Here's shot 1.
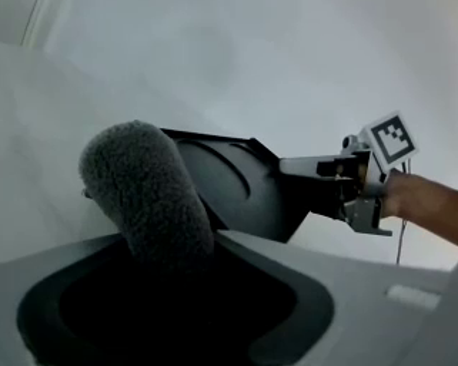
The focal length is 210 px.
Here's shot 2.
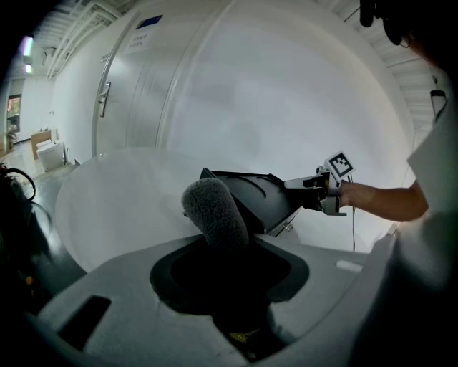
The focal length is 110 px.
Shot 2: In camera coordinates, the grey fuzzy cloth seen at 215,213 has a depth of 90 mm.
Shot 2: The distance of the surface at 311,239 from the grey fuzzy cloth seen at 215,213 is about 394 mm.
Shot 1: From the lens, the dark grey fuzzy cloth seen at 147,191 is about 87 mm away.
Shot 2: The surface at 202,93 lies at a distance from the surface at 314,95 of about 670 mm.
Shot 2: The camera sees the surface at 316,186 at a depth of 242 mm.
